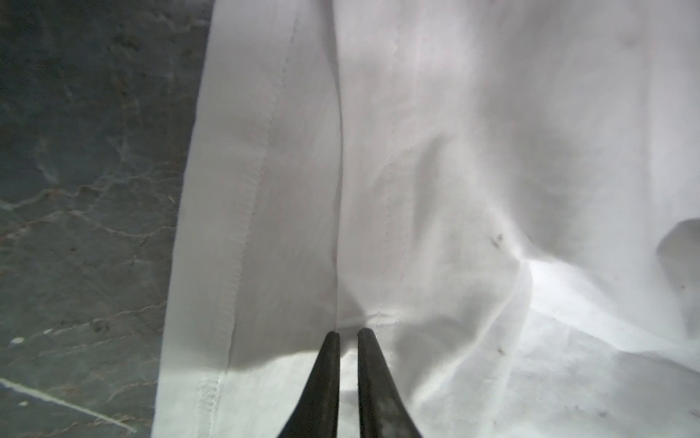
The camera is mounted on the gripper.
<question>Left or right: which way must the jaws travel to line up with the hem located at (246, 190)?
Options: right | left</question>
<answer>left</answer>
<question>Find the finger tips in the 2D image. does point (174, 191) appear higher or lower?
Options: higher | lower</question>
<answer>higher</answer>
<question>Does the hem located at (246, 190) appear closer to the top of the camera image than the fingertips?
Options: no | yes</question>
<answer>yes</answer>
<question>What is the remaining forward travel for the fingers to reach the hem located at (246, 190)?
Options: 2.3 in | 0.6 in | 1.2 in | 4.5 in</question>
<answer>0.6 in</answer>
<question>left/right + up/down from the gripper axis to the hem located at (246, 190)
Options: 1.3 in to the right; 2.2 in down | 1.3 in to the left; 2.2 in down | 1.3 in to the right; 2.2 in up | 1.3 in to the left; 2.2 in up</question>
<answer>1.3 in to the left; 2.2 in up</answer>
